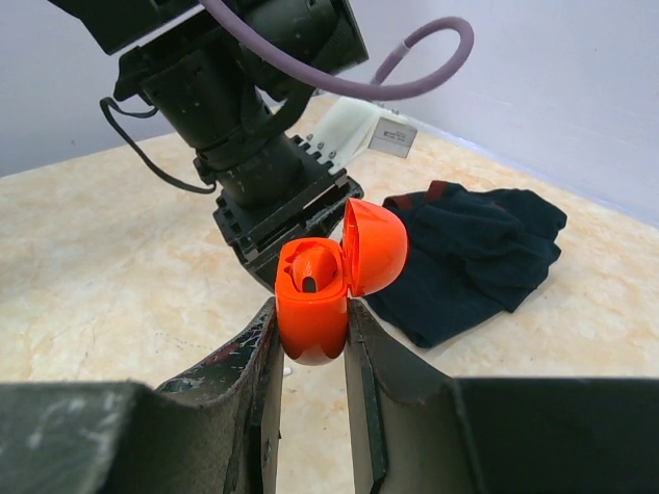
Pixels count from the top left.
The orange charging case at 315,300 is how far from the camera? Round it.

Approximately 11 centimeters

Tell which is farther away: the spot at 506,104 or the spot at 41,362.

The spot at 506,104

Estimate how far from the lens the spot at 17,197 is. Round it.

Approximately 55 centimeters

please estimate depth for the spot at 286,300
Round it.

Approximately 11 centimeters

